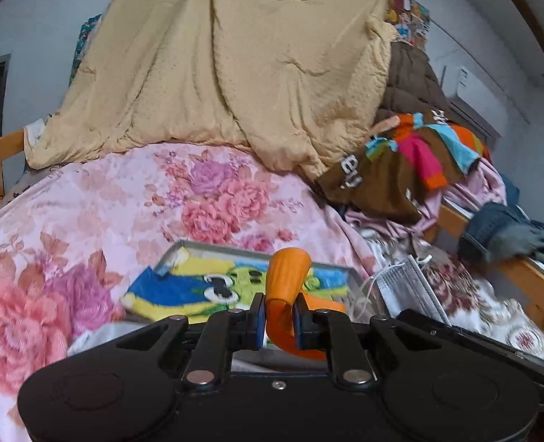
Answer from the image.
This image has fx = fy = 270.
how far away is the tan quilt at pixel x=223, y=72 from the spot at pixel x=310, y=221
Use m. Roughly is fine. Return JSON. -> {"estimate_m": 0.61}
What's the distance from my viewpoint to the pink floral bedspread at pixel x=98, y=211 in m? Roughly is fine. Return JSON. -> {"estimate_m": 0.44}
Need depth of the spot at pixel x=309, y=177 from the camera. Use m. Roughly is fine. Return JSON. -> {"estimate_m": 0.79}
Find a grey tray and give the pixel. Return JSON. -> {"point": [191, 245]}
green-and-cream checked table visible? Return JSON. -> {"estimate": false}
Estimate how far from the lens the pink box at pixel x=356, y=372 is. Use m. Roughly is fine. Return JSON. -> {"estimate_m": null}
